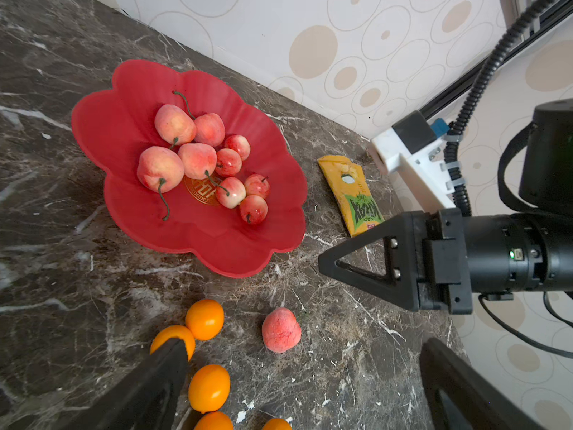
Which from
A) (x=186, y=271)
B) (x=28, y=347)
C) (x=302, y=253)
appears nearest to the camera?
(x=28, y=347)

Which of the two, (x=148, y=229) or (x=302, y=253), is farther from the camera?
(x=302, y=253)

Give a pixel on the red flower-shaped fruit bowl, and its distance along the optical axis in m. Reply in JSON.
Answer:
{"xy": [130, 111], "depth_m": 0.256}

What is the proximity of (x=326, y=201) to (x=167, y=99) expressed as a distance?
0.298m

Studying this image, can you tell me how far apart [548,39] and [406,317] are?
700 millimetres

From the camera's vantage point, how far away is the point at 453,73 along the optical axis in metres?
0.629

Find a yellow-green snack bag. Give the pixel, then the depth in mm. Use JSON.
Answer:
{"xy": [356, 200], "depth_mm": 501}

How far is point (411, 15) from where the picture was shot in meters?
0.469

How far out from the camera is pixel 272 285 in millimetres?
313

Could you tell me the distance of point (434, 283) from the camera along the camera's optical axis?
0.154 metres

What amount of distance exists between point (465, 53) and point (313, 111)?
0.409 m

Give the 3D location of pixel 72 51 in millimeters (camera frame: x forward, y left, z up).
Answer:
(284, 236, 170)

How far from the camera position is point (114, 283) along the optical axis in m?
0.217

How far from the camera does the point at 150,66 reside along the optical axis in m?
0.275

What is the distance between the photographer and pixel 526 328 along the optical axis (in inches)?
21.39

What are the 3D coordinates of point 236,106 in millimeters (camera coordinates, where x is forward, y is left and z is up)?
(350, 70, 145)

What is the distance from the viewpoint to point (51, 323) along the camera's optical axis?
0.609 ft

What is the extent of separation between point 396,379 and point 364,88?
1.971 feet

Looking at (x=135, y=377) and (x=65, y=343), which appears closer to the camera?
(x=135, y=377)
